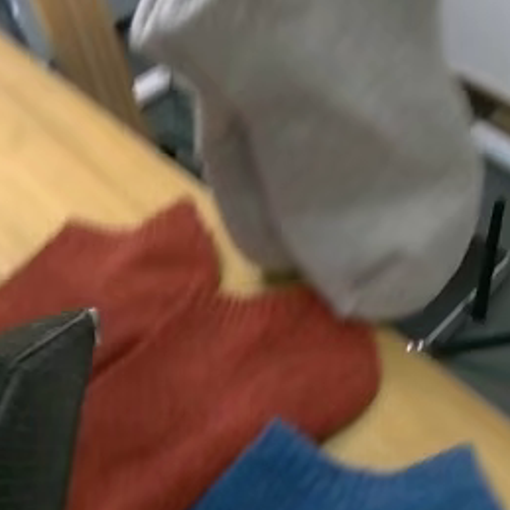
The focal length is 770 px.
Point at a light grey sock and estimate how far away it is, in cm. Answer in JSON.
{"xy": [306, 12], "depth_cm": 22.9}
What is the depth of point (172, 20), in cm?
21.9
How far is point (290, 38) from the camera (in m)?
0.231
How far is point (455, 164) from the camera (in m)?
0.276
